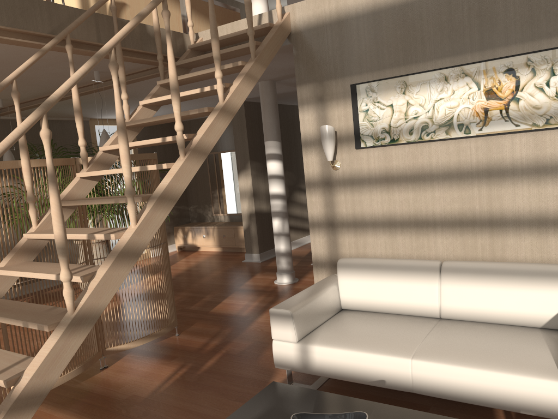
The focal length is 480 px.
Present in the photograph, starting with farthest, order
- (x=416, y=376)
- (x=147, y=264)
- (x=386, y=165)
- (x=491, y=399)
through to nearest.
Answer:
(x=147, y=264) > (x=386, y=165) > (x=416, y=376) > (x=491, y=399)

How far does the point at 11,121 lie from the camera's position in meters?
6.51

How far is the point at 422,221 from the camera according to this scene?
11.6 ft

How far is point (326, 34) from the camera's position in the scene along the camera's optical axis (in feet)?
12.2

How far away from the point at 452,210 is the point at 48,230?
2.69 m

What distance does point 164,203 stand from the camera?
270 cm

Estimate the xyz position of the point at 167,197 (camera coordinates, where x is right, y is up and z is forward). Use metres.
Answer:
(-0.63, 0.07, 2.71)

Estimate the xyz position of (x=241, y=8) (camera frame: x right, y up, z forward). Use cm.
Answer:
(-84, 453, 1091)

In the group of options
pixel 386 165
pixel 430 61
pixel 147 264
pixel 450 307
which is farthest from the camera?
pixel 147 264

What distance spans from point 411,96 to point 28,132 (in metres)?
5.51

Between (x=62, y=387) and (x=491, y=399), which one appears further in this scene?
(x=62, y=387)

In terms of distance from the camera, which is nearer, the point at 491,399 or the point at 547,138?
the point at 491,399

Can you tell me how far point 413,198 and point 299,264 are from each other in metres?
3.41

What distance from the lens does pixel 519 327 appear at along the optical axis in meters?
2.79

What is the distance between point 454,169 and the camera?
3.36m

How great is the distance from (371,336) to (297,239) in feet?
17.4

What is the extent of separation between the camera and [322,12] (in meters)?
3.72

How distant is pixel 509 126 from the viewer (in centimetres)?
312

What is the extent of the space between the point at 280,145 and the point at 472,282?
10.6 ft

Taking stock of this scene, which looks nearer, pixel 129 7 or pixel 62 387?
pixel 62 387

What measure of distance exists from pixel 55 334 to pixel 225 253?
6021 millimetres

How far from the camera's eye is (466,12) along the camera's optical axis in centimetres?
318

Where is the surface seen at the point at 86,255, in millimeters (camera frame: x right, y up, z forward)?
(-1459, -346, 3671)
